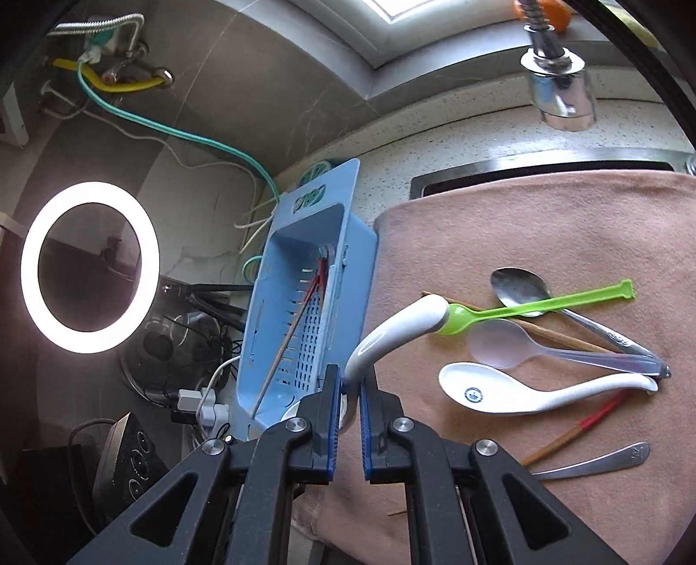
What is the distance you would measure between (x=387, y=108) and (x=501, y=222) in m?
0.267

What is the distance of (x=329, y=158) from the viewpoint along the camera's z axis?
1.560 ft

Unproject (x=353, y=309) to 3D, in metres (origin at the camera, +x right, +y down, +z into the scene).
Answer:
(0.006, 0.028, 0.278)

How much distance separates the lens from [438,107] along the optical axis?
12.08 inches

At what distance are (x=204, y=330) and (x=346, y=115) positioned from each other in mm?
603

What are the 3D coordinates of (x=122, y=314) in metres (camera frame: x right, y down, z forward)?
(-0.357, 0.042, 0.314)

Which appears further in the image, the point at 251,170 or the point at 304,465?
the point at 251,170

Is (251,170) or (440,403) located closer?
(440,403)

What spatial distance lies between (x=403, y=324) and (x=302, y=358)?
12.04 inches

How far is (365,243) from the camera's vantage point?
29.8 centimetres

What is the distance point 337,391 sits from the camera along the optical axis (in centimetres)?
10.0

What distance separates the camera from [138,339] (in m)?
0.516

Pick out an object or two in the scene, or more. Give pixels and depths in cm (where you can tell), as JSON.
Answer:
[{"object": "clear plastic spoon", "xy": [501, 346]}, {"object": "blue slotted basket", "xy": [348, 243], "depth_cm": 27.6}, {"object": "green spoon", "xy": [523, 307], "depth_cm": 16.5}, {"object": "white ceramic soup spoon", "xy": [392, 335], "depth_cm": 9.7}]

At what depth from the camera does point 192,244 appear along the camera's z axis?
1.623 feet

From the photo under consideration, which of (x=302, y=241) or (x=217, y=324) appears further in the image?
(x=217, y=324)

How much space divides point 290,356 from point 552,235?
0.368 meters

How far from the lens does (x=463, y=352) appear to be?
195 mm

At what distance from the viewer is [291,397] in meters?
0.364
